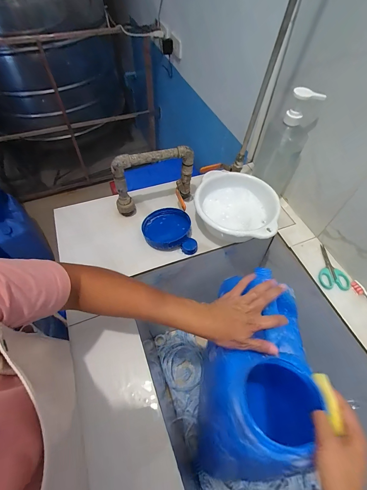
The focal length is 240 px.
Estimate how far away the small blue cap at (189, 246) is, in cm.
60.0
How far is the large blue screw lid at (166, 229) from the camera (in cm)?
61.8
